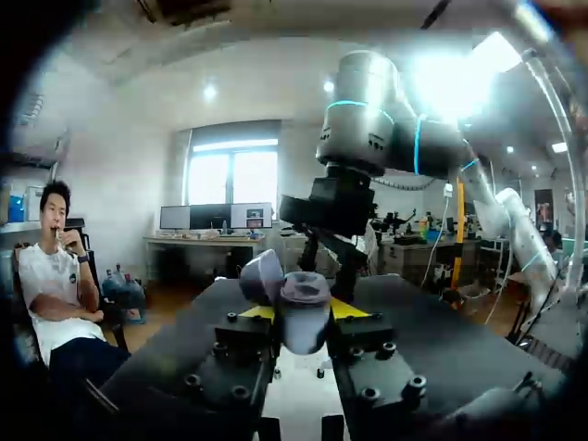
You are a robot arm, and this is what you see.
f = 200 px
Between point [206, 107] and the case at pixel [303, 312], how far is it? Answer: 2.95 m
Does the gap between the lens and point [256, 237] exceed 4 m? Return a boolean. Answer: false
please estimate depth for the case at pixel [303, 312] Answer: 0.08 m
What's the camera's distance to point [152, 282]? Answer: 2.24 m
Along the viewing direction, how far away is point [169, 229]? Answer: 2.46 m
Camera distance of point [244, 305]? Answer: 0.46 m
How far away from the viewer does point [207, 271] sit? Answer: 2.79 m
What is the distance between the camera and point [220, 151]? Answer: 2.90 m
